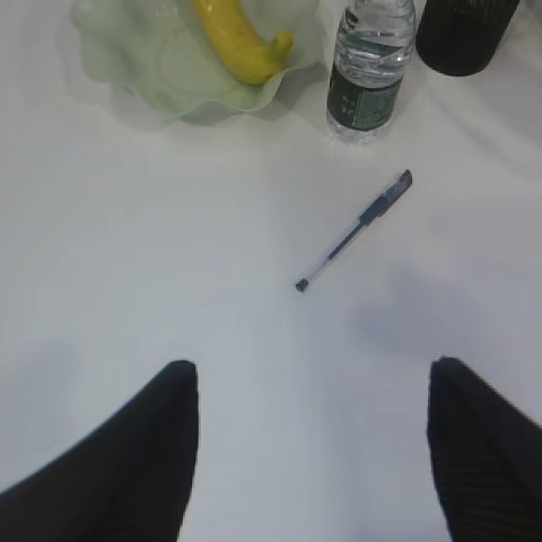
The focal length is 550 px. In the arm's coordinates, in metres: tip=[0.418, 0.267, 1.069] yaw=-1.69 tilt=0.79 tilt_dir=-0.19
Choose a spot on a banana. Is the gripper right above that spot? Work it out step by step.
Banana: at (251, 59)
Spot straight below the gripper: (275, 468)
Gap right in the image ≈ -0.033 m
Gap up in the image ≈ 0.331 m
Image right, in the arm's axes = (cos(yaw), sin(yaw)) = (cos(-1.69), sin(-1.69)) = (-0.119, -0.993)
Image up, in the arm's axes = (-sin(yaw), cos(yaw)) = (0.993, -0.119)
Move = gap right × image right + gap up × image up = -0.033 × (-0.119, -0.993) + 0.331 × (0.993, -0.119) = (0.333, -0.007) m
Goal = tip + move = (0.418, 0.267) + (0.333, -0.007) = (0.751, 0.260) m
Length of the move = √(0.333² + (-0.007)²) = 0.333 m
Lined up (within 0.02 m)? 0.333 ≥ 0.02, so no
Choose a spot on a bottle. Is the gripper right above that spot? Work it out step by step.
Bottle: at (376, 28)
Spot straight below the gripper: (275, 468)
Gap right in the image ≈ 0.060 m
Gap up in the image ≈ 0.290 m
Image right, in the arm's axes = (cos(yaw), sin(yaw)) = (cos(-1.69), sin(-1.69)) = (-0.119, -0.993)
Image up, in the arm's axes = (-sin(yaw), cos(yaw)) = (0.993, -0.119)
Move = gap right × image right + gap up × image up = 0.060 × (-0.119, -0.993) + 0.290 × (0.993, -0.119) = (0.281, -0.094) m
Goal = tip + move = (0.418, 0.267) + (0.281, -0.094) = (0.699, 0.173) m
Length of the move = √(0.281² + (-0.094)²) = 0.296 m
Lined up (within 0.02 m)? 0.296 ≥ 0.02, so no
